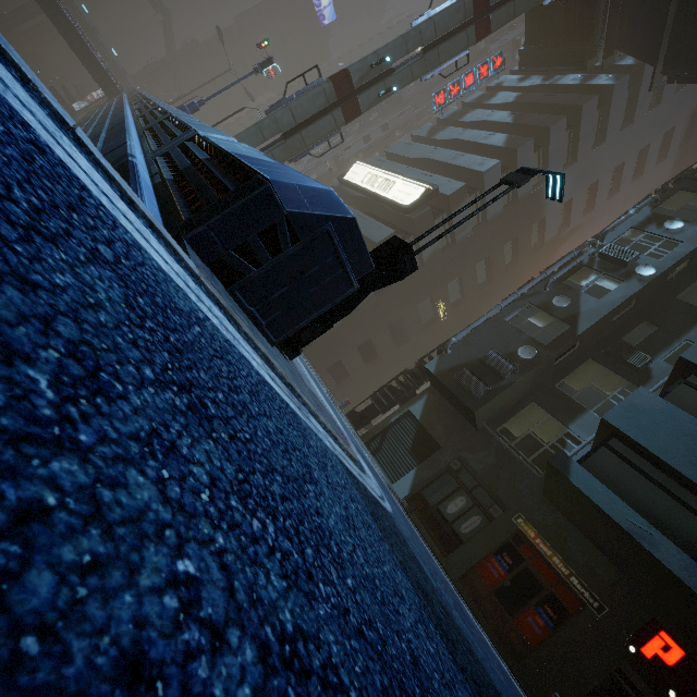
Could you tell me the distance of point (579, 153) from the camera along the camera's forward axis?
2709 cm

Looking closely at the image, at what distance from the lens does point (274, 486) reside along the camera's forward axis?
4.84 feet

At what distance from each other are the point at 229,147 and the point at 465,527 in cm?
1319

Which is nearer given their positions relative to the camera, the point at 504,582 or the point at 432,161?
the point at 504,582

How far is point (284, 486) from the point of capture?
1.60m

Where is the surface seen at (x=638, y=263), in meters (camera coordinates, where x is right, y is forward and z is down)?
(11.88, 14.27, -3.50)

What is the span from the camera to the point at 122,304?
123cm

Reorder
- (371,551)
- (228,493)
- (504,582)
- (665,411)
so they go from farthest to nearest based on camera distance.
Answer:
(504,582) → (665,411) → (371,551) → (228,493)

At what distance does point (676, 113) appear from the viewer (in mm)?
29906

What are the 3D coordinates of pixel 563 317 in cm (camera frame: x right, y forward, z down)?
(859, 1391, -124)

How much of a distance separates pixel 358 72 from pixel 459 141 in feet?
45.3

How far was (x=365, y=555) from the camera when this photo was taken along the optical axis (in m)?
2.18

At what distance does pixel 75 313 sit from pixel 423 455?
47.2 feet

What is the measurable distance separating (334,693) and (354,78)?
73.9 feet

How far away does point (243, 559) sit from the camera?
0.90 m

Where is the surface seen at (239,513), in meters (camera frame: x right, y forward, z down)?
(-0.33, 1.04, 0.49)

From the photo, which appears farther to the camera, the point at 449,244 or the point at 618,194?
the point at 618,194

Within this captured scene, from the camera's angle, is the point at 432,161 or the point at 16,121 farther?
the point at 432,161

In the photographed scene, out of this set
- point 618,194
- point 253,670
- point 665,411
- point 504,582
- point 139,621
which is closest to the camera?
point 139,621

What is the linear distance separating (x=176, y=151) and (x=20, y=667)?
897 cm

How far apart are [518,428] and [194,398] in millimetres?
14337

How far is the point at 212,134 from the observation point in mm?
8852

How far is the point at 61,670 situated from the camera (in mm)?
406
